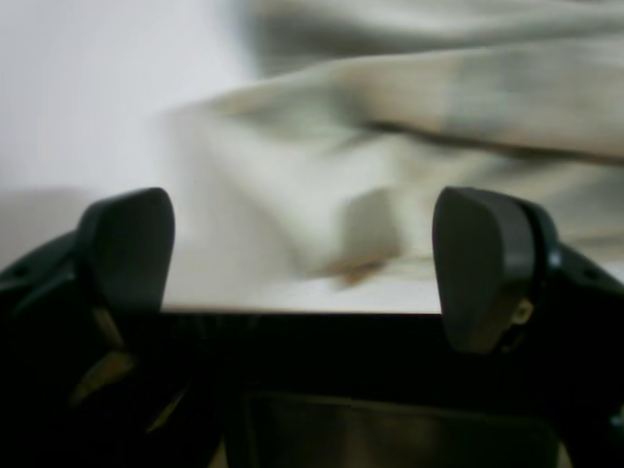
Query: The point at (83, 119) is less than 40 centimeters from camera, true? Write 1 for yes and 0 for no.
Result: 1
Query: Can you tell how far the point at (466, 75) is from the camera (centimetres)? Leave out the unit.
Result: 13.3
Query: Please verify whether the lens is less than 10 centimeters from the point at (216, 223). Write 1 for yes and 0 for no.
Result: 0
Query: Which is farther away in this picture, the point at (198, 179) or the point at (463, 340)?
Result: point at (198, 179)
Query: How far does the camera sit from the point at (79, 244) (centimetres)? Leave out the unit.
Result: 7.0
Query: From the point at (216, 223), how far is the point at (198, 179) (centimetres)? Leave out the unit.
Result: 2.1
